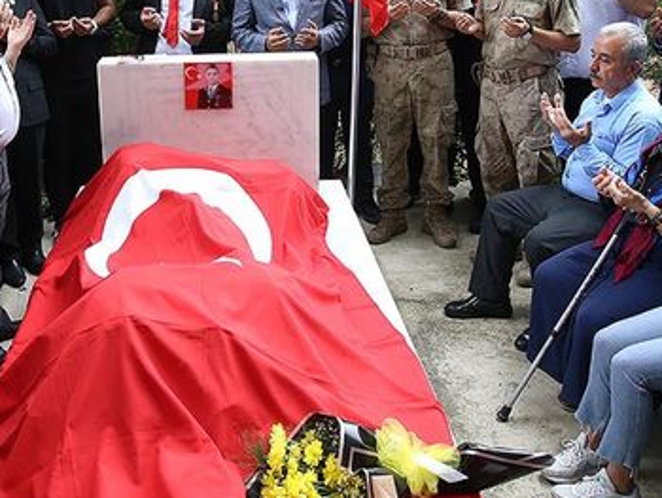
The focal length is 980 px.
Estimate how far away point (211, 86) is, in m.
4.84
